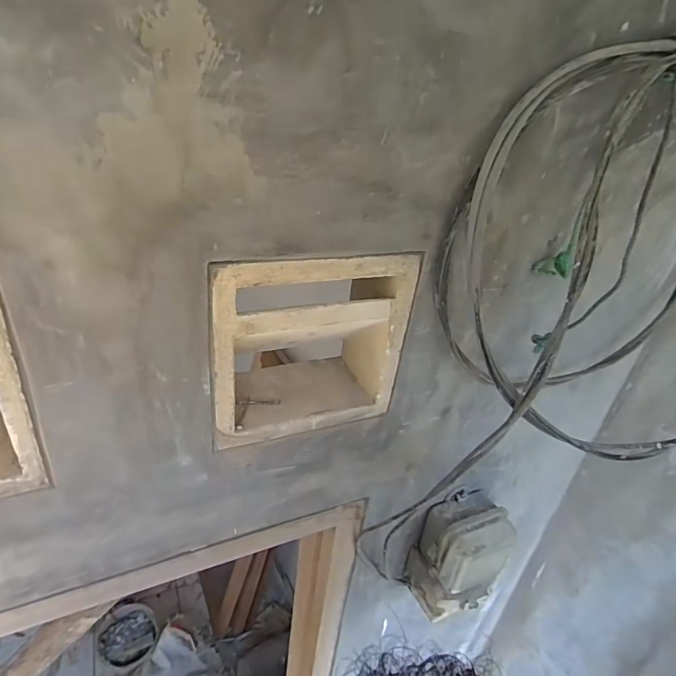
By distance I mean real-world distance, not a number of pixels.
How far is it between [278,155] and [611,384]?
663 millimetres

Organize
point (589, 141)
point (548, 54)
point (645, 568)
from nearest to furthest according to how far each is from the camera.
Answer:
point (548, 54)
point (589, 141)
point (645, 568)

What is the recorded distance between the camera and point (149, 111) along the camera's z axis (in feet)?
0.907

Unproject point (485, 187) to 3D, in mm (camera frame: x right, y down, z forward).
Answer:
(122, -124, 370)

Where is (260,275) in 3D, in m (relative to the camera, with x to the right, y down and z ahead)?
(-0.064, -0.052, 0.370)

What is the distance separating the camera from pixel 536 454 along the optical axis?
2.415ft

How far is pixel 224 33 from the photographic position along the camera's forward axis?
0.892ft

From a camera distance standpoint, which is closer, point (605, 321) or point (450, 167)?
point (450, 167)

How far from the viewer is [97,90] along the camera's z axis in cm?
26.2

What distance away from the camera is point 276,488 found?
1.725ft

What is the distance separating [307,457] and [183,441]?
5.84 inches

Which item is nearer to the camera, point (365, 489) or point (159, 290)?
point (159, 290)

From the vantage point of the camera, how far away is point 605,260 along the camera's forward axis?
0.537 m

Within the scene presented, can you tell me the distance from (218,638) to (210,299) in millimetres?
2604

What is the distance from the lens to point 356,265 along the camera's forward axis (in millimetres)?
405

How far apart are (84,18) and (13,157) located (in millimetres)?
87

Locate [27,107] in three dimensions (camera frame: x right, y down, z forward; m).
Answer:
(-0.175, -0.130, 0.254)

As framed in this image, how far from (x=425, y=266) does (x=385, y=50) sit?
187 millimetres

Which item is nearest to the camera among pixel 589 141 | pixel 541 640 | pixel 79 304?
pixel 79 304

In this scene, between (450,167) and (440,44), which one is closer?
(440,44)

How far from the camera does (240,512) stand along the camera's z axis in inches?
20.80

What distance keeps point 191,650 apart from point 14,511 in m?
2.332

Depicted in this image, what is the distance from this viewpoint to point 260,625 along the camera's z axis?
98.15 inches
